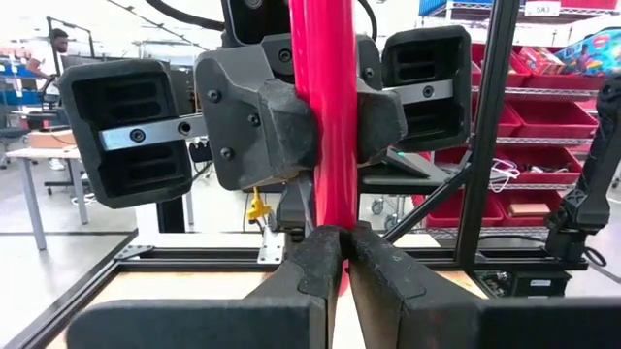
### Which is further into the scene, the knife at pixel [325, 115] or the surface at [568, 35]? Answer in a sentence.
Checking the knife at pixel [325, 115] against the surface at [568, 35], the farther from the camera turns out to be the surface at [568, 35].

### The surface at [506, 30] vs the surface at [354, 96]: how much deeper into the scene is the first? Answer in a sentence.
The offset in depth of the surface at [506, 30] relative to the surface at [354, 96] is 46 centimeters.

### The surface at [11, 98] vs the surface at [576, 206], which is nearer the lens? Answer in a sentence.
Comparing the surface at [11, 98] and the surface at [576, 206], the smaller distance from the camera belongs to the surface at [576, 206].

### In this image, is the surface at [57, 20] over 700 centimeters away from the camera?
no

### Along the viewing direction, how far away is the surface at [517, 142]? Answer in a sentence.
The distance between the lens and the surface at [517, 142] is 210 centimeters.

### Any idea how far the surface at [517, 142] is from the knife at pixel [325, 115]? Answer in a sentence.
The distance separating the surface at [517, 142] and the knife at pixel [325, 115] is roughly 244 centimeters.

